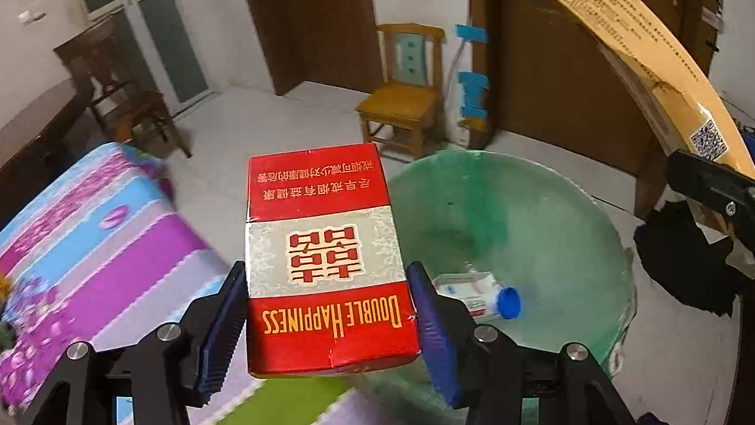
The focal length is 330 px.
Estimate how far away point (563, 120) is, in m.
1.13
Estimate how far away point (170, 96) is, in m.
2.17
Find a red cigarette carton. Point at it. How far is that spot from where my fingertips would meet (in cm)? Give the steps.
Where the fingertips would meet: at (327, 269), depth ≈ 13.1 cm
Red cigarette carton: at (329, 306), depth ≈ 10.0 cm
Forward = object depth - fingertip depth = 10.0 - 13.1 = -3.1 cm
Right of the fingertips ≈ 0.1 cm
Down from the fingertips ≈ 0.4 cm
Straight-line distance = √(forward² + right² + down²) = √((-3.1)² + 0.1² + 0.4²) = 3.1 cm
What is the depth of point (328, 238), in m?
0.11
